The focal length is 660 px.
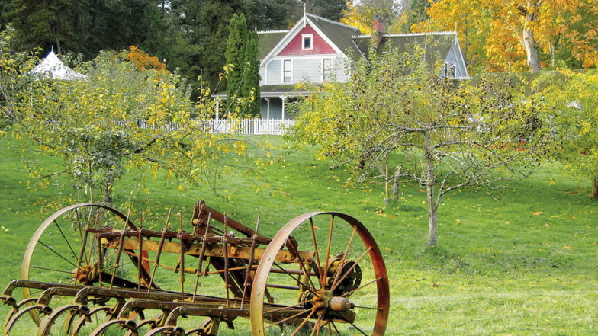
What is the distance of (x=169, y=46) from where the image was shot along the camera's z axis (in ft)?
175

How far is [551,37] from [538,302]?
37.2 metres

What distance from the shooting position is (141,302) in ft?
20.9

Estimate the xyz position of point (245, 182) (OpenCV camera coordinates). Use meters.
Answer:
(-1.98, 0.54, 24.77)

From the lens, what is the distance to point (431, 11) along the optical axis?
167 ft

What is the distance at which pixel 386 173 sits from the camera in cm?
2281

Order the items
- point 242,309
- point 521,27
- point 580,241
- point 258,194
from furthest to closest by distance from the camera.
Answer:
1. point 521,27
2. point 258,194
3. point 580,241
4. point 242,309

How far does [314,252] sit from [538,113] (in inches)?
520

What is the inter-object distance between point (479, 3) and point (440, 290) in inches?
1282

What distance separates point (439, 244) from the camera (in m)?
18.0

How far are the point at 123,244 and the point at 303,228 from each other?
11564mm

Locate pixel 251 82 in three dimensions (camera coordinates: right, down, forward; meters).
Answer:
(-2.86, -5.13, 39.91)

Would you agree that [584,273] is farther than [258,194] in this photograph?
No

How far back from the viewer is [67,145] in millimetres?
12446

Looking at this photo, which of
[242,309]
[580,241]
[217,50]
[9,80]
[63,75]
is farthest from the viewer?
[217,50]

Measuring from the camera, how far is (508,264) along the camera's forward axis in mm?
16436

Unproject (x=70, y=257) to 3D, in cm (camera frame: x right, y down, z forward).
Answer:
(-519, 204, 1509)

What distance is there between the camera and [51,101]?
13938mm

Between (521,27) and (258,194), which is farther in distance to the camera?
(521,27)

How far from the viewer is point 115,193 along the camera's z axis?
19875 mm

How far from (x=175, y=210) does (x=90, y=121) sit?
5860mm

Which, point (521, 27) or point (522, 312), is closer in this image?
point (522, 312)

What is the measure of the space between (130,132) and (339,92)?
11.3 metres
